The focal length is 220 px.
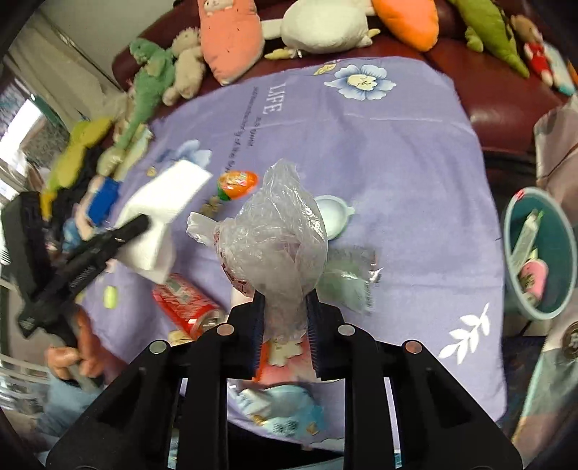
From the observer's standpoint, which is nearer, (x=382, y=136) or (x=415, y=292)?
(x=415, y=292)

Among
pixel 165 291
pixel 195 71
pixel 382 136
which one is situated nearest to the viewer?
pixel 165 291

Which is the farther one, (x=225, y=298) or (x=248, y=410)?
(x=225, y=298)

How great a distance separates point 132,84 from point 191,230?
1346 millimetres

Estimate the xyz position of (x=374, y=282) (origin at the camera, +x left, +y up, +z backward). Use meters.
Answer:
(-0.095, -0.053, -0.220)

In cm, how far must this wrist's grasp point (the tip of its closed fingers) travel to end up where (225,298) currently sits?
17.2

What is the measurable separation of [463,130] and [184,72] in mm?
971

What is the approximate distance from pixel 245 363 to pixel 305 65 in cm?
67.6

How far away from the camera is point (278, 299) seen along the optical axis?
0.349ft

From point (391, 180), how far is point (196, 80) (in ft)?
2.722

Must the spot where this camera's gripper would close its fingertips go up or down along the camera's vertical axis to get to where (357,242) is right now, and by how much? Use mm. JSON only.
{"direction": "up", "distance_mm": 26}

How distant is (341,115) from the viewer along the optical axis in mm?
319

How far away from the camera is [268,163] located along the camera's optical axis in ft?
1.095

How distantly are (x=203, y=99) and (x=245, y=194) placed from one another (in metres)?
0.399

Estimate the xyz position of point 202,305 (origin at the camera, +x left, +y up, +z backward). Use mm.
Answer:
(95, -83, -235)

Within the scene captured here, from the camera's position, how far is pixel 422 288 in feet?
0.649

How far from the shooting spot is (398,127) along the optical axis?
0.275 m

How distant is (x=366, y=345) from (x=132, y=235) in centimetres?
21.3

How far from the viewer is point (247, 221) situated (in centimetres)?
11.7

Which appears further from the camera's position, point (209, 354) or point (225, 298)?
point (225, 298)

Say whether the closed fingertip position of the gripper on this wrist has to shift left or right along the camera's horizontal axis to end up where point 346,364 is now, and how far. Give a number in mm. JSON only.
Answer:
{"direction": "right", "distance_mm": 19}

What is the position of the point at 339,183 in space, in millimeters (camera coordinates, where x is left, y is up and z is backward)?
(-70, 64, -277)

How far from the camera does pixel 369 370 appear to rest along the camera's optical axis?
0.054m

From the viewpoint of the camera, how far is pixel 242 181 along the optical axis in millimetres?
319

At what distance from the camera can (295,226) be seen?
0.106 metres

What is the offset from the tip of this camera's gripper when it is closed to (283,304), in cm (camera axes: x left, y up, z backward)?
(0.2, 0.1, 2.2)

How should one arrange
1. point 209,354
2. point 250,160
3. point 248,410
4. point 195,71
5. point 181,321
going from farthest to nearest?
point 195,71
point 250,160
point 181,321
point 248,410
point 209,354
